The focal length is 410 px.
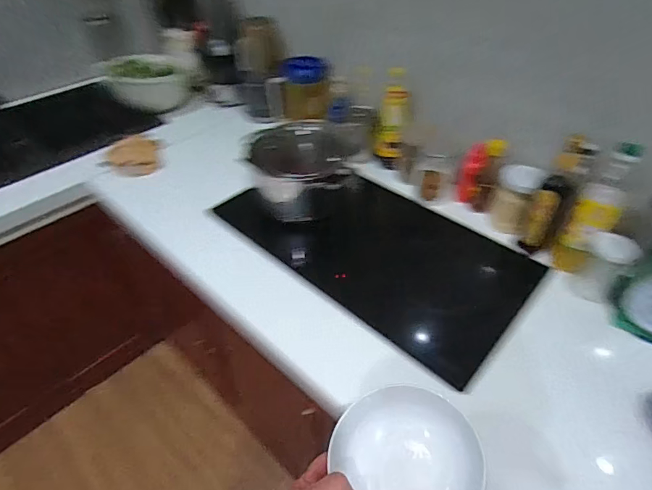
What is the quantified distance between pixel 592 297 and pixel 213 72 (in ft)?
3.95

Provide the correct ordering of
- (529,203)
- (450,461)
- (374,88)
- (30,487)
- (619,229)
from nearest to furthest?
(450,461), (619,229), (529,203), (374,88), (30,487)

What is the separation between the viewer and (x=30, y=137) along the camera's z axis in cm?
142.2

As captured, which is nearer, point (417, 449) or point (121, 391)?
point (417, 449)

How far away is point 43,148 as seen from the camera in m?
1.46

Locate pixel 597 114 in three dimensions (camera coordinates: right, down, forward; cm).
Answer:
(64.5, -30.9, 98.6)

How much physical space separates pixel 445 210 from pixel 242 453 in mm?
1017

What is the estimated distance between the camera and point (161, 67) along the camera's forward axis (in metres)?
1.34

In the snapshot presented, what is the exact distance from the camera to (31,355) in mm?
1276

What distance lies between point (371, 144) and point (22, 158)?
1.22 meters

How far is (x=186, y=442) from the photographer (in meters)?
1.37

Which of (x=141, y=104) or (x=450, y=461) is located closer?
(x=450, y=461)

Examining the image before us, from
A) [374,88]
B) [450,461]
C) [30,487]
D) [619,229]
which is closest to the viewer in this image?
[450,461]

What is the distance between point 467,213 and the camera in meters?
1.00

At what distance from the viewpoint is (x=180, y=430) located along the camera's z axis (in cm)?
138.0

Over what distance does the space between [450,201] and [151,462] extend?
4.002ft

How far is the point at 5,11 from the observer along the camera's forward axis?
1.24m

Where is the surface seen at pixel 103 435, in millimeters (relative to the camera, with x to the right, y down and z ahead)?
(-719, 616, 1338)

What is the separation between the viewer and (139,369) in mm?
1439

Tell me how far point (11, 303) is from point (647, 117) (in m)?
1.71

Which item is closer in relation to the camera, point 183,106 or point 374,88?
point 374,88

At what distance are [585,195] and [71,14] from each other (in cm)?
157.9

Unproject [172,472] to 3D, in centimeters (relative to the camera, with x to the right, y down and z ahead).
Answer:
(-49.1, 72.5, 132.4)
